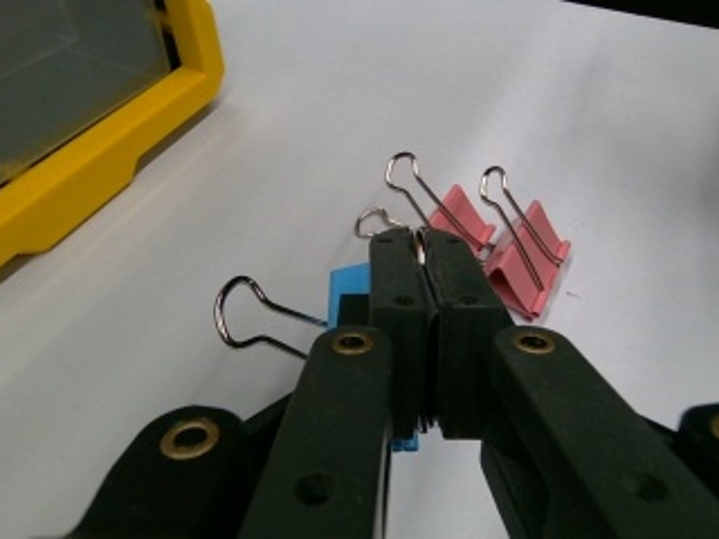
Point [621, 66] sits 31.2 cm from the camera.
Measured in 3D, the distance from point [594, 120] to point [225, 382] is 24.3 cm.
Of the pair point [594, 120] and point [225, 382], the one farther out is point [594, 120].
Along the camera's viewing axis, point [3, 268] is 20.0 cm out.
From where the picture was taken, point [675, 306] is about 19.2 cm away.
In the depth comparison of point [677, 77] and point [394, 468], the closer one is point [394, 468].
